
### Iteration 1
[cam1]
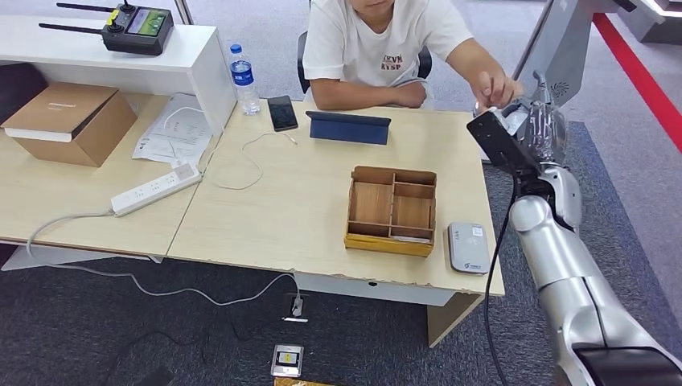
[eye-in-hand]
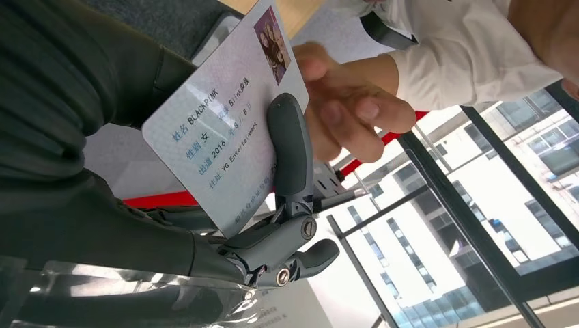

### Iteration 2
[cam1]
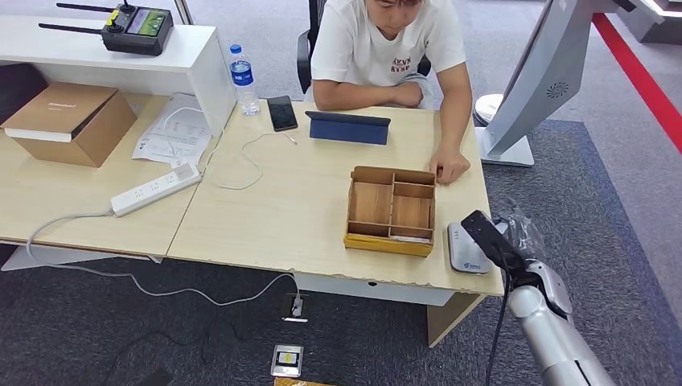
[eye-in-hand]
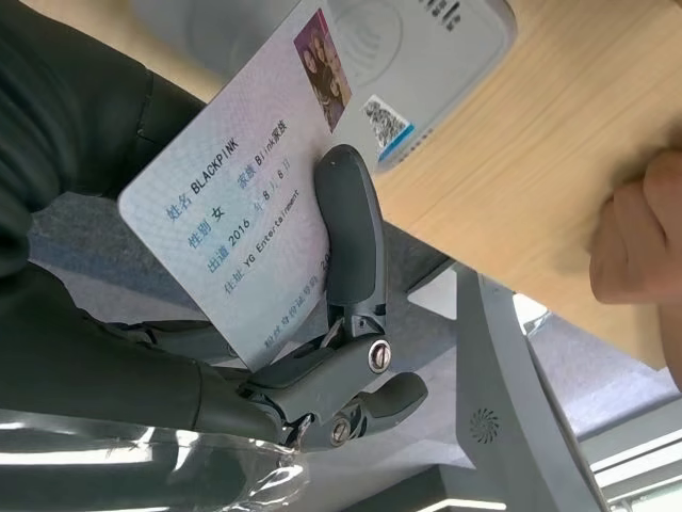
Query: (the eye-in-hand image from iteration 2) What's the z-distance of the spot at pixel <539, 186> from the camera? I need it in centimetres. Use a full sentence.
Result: The distance from the camera to the spot at pixel <539, 186> is 28.4 cm.
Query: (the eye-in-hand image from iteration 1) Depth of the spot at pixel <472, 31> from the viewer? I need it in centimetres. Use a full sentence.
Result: The spot at pixel <472, 31> is at a depth of 58.0 cm.
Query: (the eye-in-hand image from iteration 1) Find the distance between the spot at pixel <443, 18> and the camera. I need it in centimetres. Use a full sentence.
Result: The distance between the lens and the spot at pixel <443, 18> is 62.0 cm.
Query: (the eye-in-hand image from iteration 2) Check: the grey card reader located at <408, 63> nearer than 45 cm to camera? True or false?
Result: true
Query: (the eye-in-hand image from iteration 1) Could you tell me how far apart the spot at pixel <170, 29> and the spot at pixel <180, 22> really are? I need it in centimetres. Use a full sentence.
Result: From the spot at pixel <170, 29> to the spot at pixel <180, 22> it is 5.0 cm.
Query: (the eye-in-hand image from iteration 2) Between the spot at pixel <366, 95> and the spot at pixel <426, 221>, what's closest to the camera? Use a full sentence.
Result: Of the spot at pixel <366, 95> and the spot at pixel <426, 221>, the lower depth value goes to the spot at pixel <366, 95>.
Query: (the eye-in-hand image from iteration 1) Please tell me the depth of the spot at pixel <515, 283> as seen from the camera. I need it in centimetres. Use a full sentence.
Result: The camera sees the spot at pixel <515, 283> at a depth of 192.0 cm.
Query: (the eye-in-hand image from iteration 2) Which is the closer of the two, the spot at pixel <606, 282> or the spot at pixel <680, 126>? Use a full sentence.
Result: Checking the spot at pixel <606, 282> against the spot at pixel <680, 126>, the one with less depth is the spot at pixel <680, 126>.
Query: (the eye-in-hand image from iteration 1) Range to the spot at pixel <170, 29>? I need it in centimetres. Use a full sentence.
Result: The z-distance from the camera to the spot at pixel <170, 29> is 118.4 cm.
